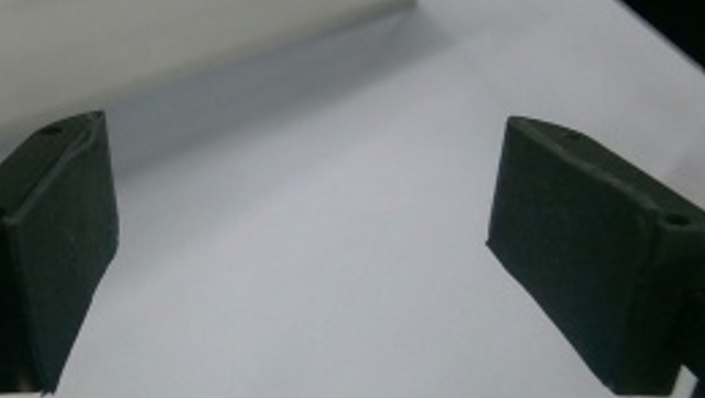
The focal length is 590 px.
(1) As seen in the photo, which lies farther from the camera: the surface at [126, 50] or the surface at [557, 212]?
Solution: The surface at [126, 50] is farther.
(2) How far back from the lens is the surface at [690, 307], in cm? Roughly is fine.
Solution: The surface at [690, 307] sits about 8 cm away.
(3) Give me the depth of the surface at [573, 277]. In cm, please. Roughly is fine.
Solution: Looks like 9 cm.
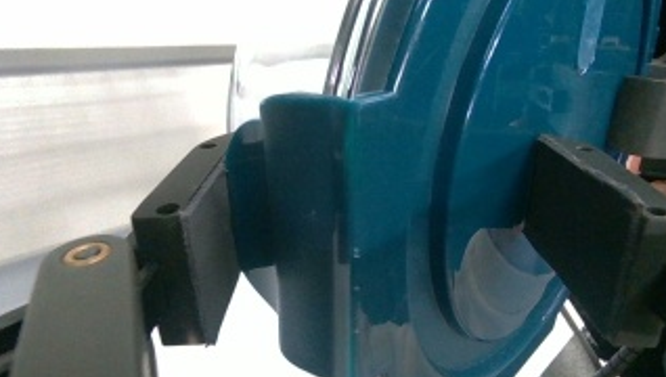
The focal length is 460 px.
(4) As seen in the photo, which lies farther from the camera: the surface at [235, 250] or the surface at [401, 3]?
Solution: The surface at [235, 250] is farther.
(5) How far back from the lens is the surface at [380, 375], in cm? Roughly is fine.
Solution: The surface at [380, 375] sits about 9 cm away.
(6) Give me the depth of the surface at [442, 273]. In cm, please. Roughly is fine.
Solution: Looks like 9 cm.
